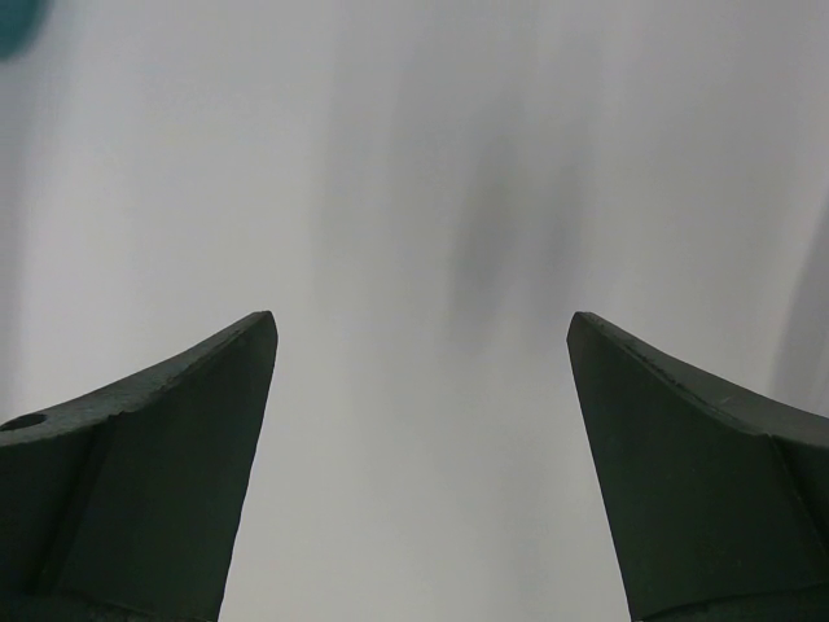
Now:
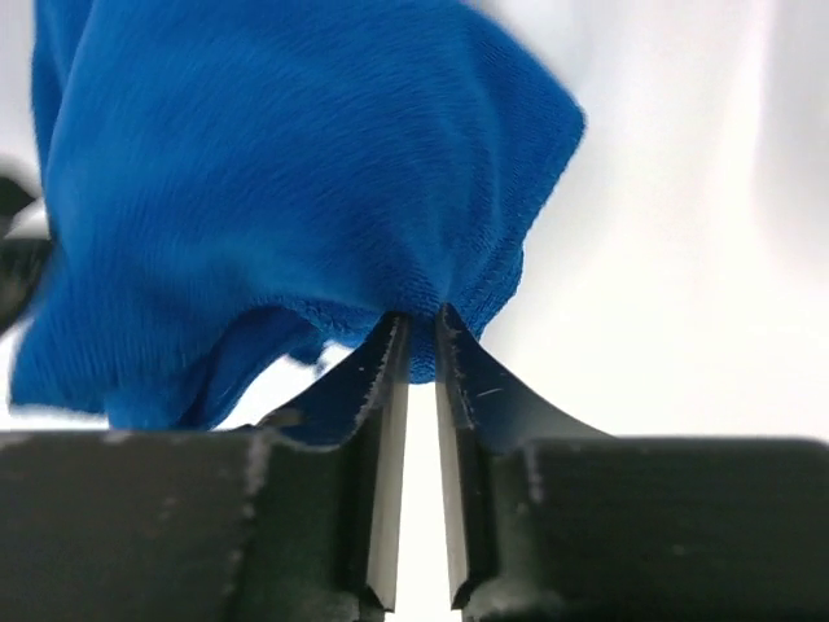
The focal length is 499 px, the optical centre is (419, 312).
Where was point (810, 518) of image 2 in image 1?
on the gripper
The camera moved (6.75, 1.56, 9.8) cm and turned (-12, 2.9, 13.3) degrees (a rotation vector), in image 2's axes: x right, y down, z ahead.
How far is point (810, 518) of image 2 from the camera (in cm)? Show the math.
In image 1: it moves with the camera, so can't triangulate
Depth ≈ 2.9 cm
